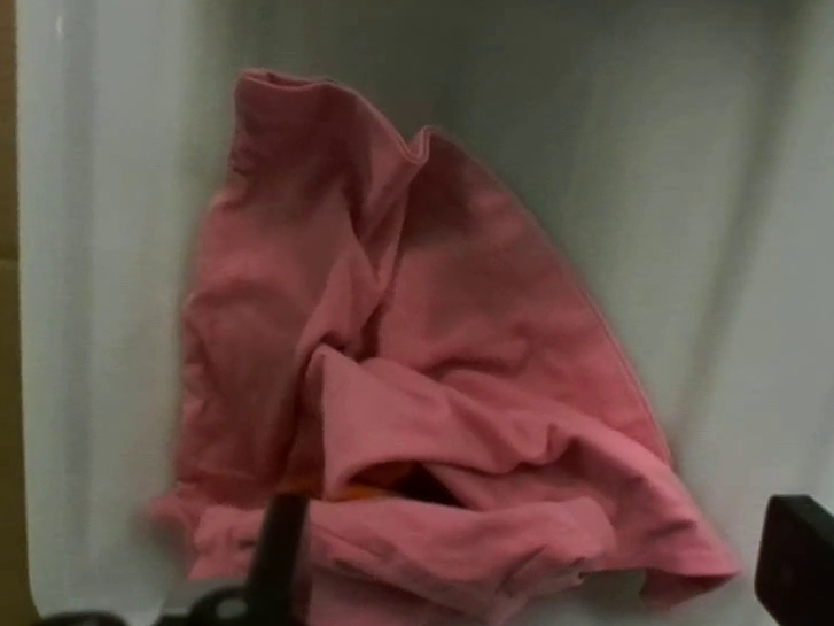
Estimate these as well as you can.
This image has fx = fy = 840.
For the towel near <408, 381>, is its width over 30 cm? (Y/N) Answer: N
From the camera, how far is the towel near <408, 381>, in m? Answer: 0.296 m
